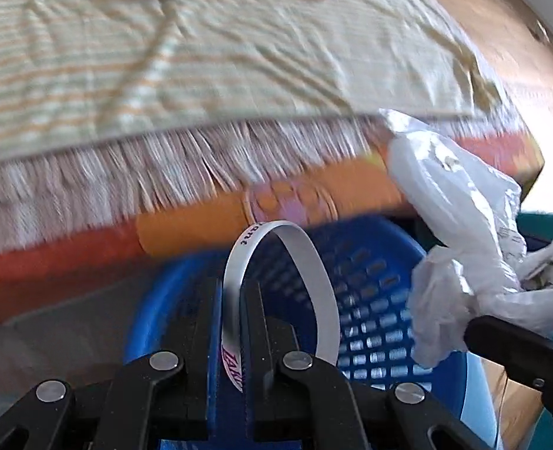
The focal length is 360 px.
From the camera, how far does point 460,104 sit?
0.29 m

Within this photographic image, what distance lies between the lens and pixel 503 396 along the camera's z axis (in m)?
0.58

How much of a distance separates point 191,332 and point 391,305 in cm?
26.2

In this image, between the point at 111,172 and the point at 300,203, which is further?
the point at 300,203

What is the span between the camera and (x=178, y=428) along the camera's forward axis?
67mm

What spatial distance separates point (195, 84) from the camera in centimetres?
19.5

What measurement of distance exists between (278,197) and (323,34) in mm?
151

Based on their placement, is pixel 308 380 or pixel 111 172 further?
pixel 111 172

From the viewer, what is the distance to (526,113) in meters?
1.06

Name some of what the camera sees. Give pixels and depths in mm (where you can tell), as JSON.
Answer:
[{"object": "band", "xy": [285, 262]}, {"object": "cream cloth", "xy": [121, 50], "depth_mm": 184}, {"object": "basket", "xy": [379, 297], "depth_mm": 325}]

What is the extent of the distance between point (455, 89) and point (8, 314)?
0.45 metres

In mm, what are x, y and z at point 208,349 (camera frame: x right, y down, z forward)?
(-16, 31, 86)

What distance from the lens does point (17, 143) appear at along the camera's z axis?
146mm

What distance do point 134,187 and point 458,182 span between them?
0.15 m

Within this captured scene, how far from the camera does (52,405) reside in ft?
0.19

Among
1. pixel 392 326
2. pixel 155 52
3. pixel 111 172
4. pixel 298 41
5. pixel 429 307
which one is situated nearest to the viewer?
pixel 429 307

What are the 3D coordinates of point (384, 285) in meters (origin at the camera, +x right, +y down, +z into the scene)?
(0.097, 0.054, 0.312)

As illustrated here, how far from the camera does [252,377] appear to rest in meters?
0.08
